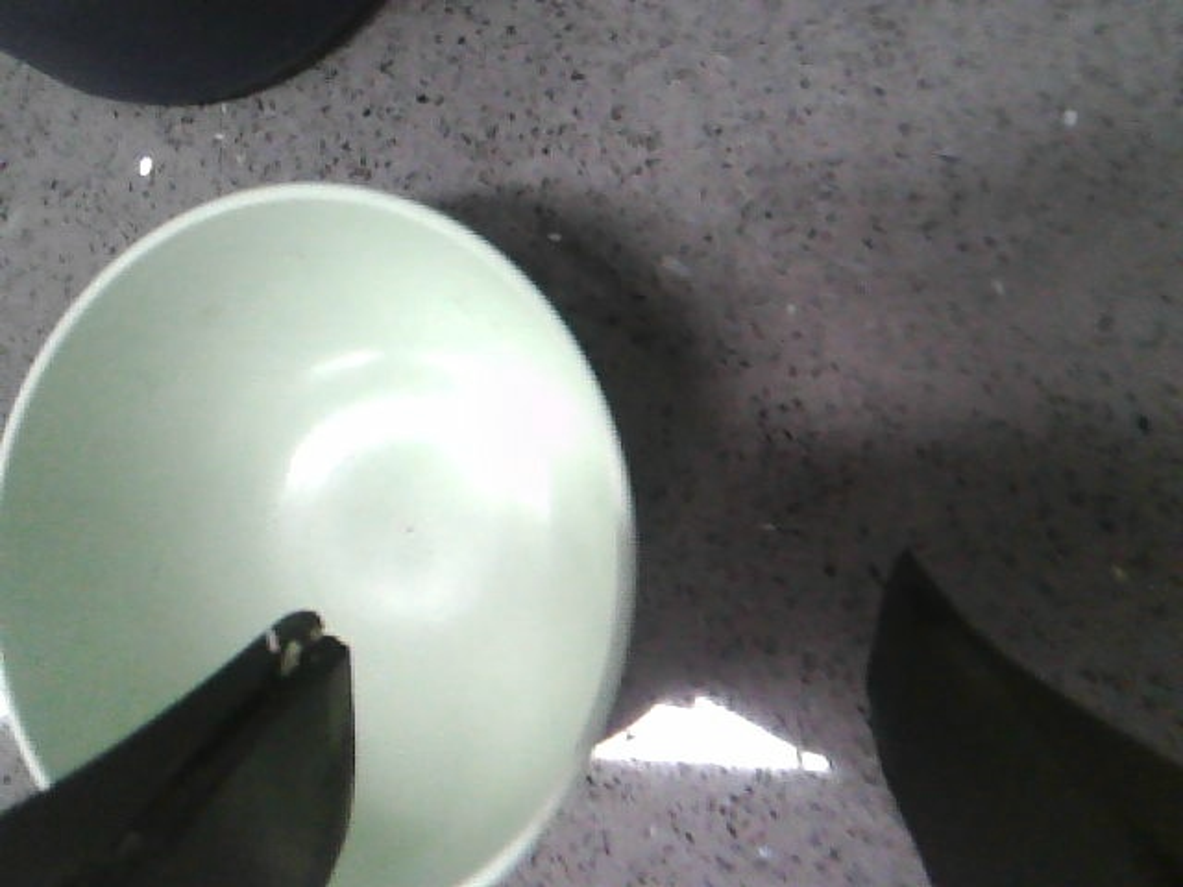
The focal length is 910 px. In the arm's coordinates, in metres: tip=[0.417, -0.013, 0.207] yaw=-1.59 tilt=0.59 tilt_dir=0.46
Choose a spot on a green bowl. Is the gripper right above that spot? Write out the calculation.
Green bowl: at (309, 401)
Going straight down, the gripper lands at: (725, 625)
Gap right in the picture: about -0.095 m
Gap up in the picture: about 0.054 m
Picture right, in the arm's axes = (cos(yaw), sin(yaw)) = (cos(-1.59), sin(-1.59)) = (-0.019, -1.000)
Picture up, in the arm's axes = (-sin(yaw), cos(yaw)) = (1.000, -0.019)
Move = gap right * picture right + gap up * picture up = -0.095 * (-0.019, -1.000) + 0.054 * (1.000, -0.019) = (0.056, 0.094) m
Target = tip + move = (0.417, -0.013) + (0.056, 0.094) = (0.473, 0.081) m
Distance to move = sqrt(0.056^2 + 0.094^2) = 0.109 m
Lined up (within 0.02 m)? 0.109 >= 0.02, so no
